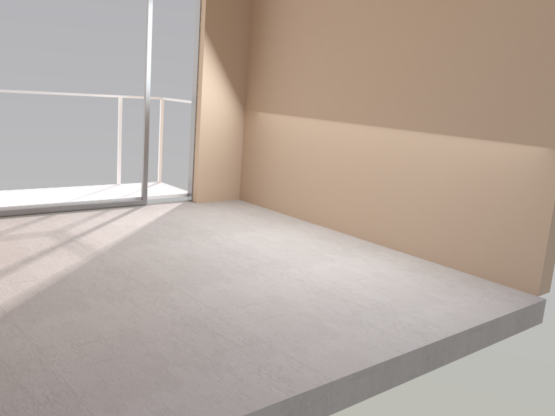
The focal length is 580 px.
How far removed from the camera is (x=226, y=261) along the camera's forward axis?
4280mm

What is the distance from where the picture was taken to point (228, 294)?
11.9 ft

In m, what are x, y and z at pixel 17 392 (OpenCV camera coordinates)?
(-1.07, 0.76, 2.35)

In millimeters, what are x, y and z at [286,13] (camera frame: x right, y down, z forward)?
(91, -1955, 5763)

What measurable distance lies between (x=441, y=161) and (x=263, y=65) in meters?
2.41

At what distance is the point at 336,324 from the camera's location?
3288 mm

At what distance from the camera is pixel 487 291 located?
408 centimetres

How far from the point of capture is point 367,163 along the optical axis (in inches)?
202

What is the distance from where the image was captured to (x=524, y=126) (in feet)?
13.2

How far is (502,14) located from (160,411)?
3481 millimetres

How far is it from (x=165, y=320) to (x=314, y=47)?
131 inches

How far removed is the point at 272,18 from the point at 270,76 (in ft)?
1.91

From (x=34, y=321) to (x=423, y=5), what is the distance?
362cm

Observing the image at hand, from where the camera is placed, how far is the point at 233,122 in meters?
6.34

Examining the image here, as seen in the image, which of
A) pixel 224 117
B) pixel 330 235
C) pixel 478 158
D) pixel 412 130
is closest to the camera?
pixel 478 158

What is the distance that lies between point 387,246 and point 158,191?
105 inches

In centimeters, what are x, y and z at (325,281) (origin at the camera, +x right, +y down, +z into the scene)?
(33, 51, 400)

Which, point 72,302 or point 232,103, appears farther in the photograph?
point 232,103

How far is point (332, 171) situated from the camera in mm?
5461

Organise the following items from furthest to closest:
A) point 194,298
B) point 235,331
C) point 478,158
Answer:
point 478,158 → point 194,298 → point 235,331

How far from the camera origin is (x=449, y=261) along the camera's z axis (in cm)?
457

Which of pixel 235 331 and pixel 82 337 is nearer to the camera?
pixel 82 337

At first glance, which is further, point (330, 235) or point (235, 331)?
point (330, 235)
